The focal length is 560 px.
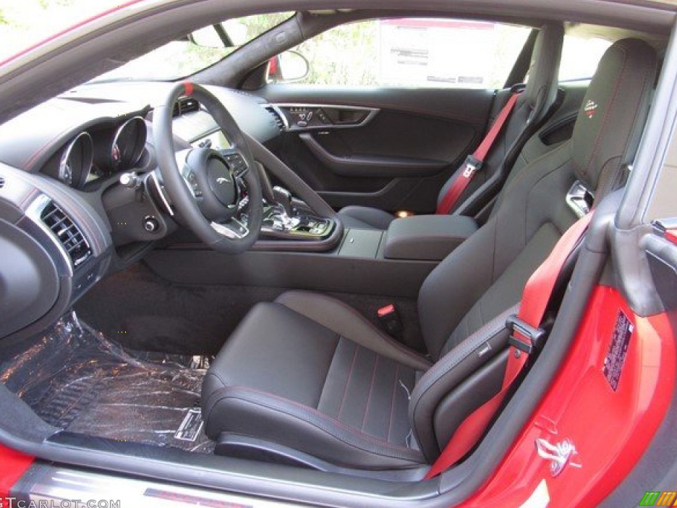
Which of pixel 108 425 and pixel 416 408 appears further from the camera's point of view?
pixel 108 425

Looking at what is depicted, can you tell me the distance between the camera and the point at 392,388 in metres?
1.49

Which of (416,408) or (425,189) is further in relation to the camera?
(425,189)

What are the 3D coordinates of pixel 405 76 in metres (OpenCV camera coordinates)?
(0.37, -0.98, 3.07)

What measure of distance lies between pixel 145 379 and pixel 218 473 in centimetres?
90

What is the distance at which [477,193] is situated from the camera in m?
2.31

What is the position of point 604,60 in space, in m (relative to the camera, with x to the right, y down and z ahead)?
(0.57, -0.41, 1.18)

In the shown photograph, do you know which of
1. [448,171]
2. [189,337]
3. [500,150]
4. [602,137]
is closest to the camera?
[602,137]

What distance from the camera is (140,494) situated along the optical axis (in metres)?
1.06

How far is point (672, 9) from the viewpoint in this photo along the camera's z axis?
28.3 inches

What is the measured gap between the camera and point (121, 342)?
2025mm

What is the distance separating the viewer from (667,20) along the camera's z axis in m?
0.73

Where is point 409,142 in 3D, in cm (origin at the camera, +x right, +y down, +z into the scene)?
(40, -62, 314)

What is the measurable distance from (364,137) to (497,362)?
229 cm

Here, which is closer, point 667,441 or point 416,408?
point 667,441

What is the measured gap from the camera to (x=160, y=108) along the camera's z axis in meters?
1.33

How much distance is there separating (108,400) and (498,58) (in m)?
2.43

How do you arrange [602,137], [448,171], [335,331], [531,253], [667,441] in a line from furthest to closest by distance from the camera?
1. [448,171]
2. [335,331]
3. [531,253]
4. [602,137]
5. [667,441]

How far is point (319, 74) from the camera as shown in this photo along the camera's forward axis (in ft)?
10.5

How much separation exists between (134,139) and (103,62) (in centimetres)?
74

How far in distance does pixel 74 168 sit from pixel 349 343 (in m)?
0.87

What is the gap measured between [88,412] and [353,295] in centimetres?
89

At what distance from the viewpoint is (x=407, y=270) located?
1.81 meters
